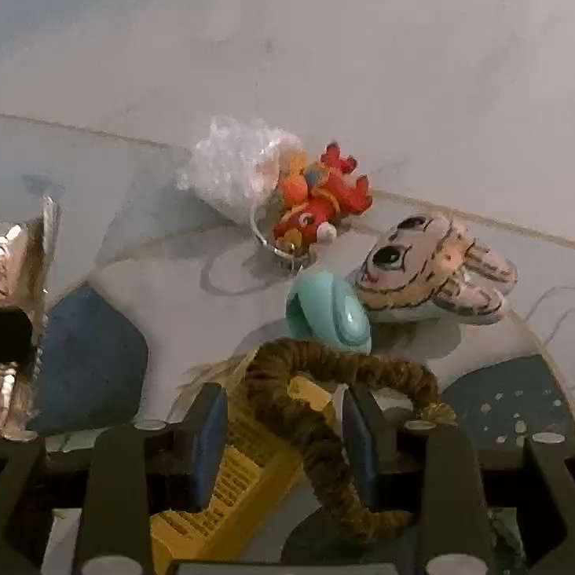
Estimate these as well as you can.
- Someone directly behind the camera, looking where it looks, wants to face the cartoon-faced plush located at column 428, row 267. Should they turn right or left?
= right
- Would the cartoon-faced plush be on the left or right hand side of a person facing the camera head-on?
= left
